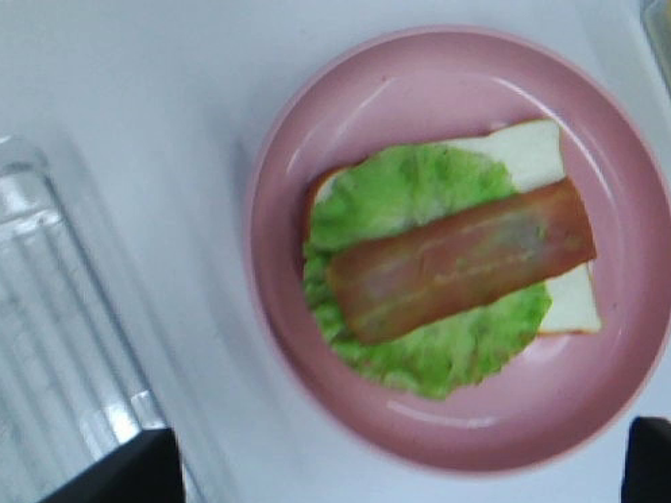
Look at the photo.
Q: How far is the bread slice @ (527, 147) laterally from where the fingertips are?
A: Approximately 6.3 centimetres right.
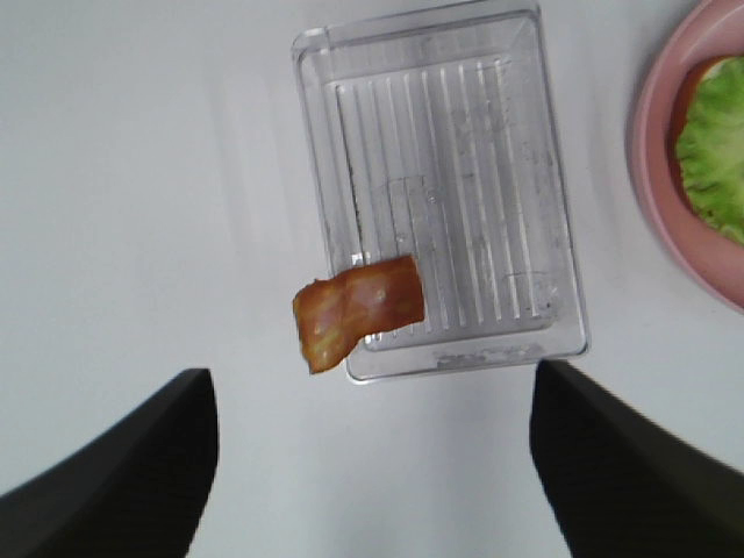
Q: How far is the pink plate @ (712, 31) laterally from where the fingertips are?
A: Approximately 20.1 centimetres right.
